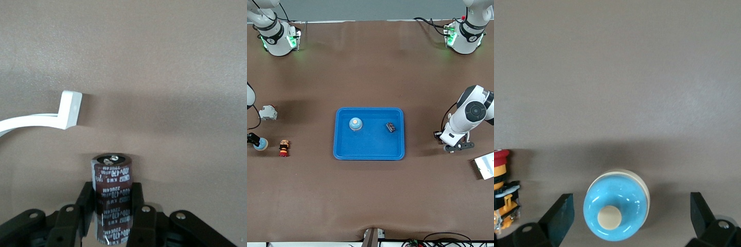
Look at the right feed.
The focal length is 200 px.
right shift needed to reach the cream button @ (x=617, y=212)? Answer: No.
